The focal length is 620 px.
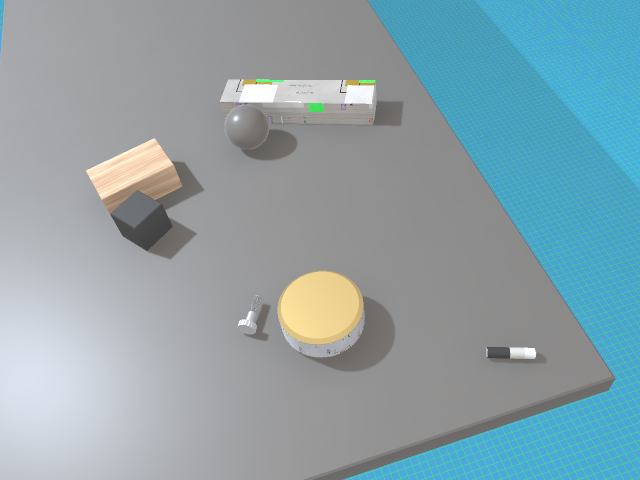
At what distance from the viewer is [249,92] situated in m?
0.818

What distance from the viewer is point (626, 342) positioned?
1466 millimetres

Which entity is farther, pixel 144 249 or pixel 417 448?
pixel 144 249

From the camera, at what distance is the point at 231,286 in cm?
67.3

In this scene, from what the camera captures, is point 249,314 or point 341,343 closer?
point 341,343

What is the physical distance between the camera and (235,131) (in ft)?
2.508

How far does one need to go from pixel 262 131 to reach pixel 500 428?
94.4 centimetres

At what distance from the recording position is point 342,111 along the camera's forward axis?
79.6 centimetres

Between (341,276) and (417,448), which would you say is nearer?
(417,448)

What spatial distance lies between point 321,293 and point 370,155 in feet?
0.769

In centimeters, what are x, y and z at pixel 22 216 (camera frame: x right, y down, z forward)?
(-37.2, -2.9, 77.4)

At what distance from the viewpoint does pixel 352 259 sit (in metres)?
0.678

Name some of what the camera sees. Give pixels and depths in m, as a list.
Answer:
- can [321, 313]: 0.598 m
- ball [246, 127]: 0.761 m

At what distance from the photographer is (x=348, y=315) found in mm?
594

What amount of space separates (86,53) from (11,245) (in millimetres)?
385

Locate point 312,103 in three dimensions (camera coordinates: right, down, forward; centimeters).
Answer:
(-1.0, -17.5, 79.3)

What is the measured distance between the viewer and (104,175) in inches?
29.33

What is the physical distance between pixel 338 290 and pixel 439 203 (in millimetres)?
181
